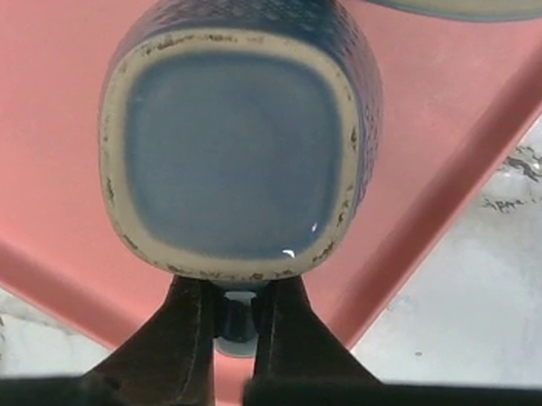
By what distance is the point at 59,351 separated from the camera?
0.215 m

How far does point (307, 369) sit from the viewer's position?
8.0 cm

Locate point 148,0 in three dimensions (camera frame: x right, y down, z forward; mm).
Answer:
(-36, -59, 174)

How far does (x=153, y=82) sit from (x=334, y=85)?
0.029 metres

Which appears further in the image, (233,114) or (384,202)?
(384,202)

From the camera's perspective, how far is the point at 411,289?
20.4 centimetres

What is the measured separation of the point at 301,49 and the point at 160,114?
0.025 meters

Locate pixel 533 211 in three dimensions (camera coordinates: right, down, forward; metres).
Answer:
(0.085, 0.003, 0.194)

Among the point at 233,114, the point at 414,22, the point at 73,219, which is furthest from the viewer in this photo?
the point at 73,219

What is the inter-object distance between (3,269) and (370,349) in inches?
4.95

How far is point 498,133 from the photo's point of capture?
0.180 metres

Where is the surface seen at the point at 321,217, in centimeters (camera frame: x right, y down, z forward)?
(0.8, 0.2, 10.2)

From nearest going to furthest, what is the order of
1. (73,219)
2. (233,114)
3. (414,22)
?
(233,114), (414,22), (73,219)

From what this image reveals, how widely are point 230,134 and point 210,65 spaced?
0.038 feet

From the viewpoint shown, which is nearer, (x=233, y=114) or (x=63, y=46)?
(x=233, y=114)

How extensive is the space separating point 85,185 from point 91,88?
0.031 meters

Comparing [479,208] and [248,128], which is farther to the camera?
[479,208]

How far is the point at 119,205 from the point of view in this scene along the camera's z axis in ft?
0.338

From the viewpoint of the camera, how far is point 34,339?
8.41 inches

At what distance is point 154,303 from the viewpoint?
0.205m

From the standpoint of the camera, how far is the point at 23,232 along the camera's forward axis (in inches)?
7.80

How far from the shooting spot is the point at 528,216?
195 millimetres
